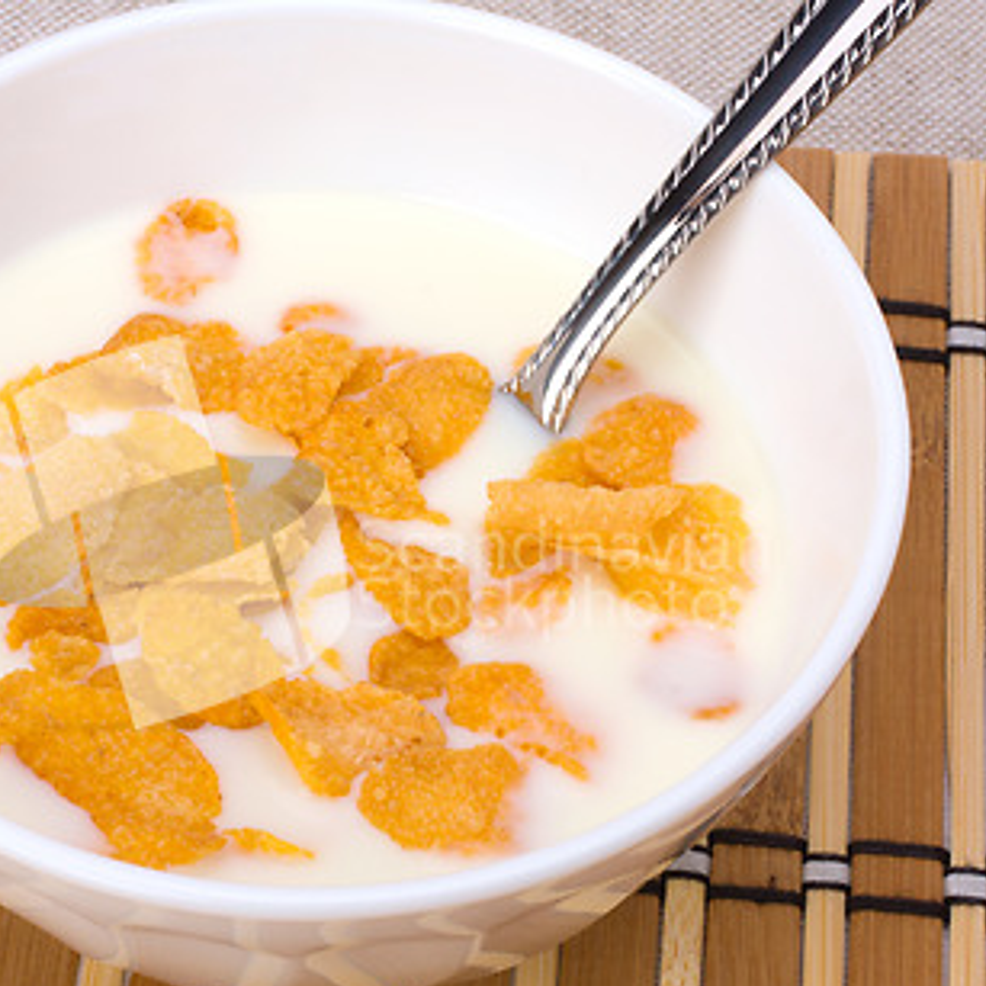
How far is the golden corn flake at (x=576, y=518) located from the milk at (x=380, y=303) (millimeters)? Answer in a sentence. -> Between the golden corn flake at (x=576, y=518) and the milk at (x=380, y=303), the distance is 50 millimeters.
Find the depth of the golden corn flake at (x=576, y=518). [millimeters] Answer in a sentence. -> The depth of the golden corn flake at (x=576, y=518) is 353 millimeters.
How long do you think the golden corn flake at (x=576, y=518) is (millimeters)? Answer in a sentence. -> Measured end to end, the golden corn flake at (x=576, y=518) is approximately 24 millimeters.
How much distance separates the camera from the milk (millimeters)? Answer in a sentence. -> The milk sits 386 millimeters from the camera.
